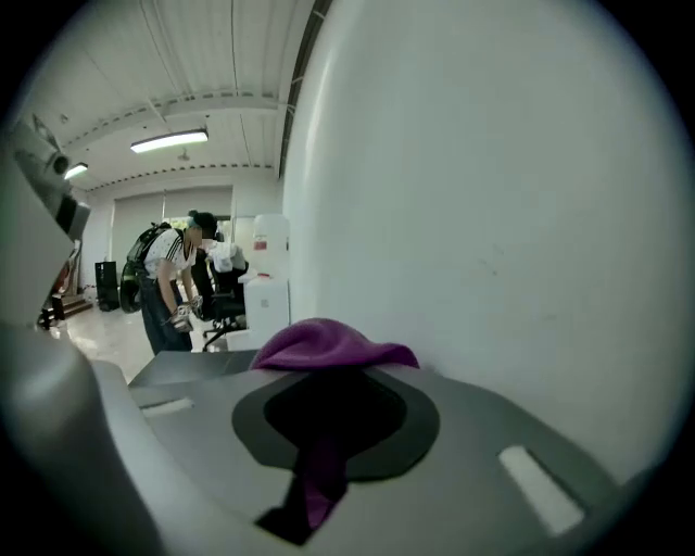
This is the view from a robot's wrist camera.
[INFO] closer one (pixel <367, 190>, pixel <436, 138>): Pixel <436, 138>
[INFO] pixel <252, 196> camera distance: 297.9 cm
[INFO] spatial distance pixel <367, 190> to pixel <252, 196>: 381.6 cm
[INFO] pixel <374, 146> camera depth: 14.1 cm
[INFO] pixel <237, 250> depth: 192.0 cm
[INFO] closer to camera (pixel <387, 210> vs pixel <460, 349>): Pixel <460, 349>
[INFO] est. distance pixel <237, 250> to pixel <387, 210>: 234.4 cm
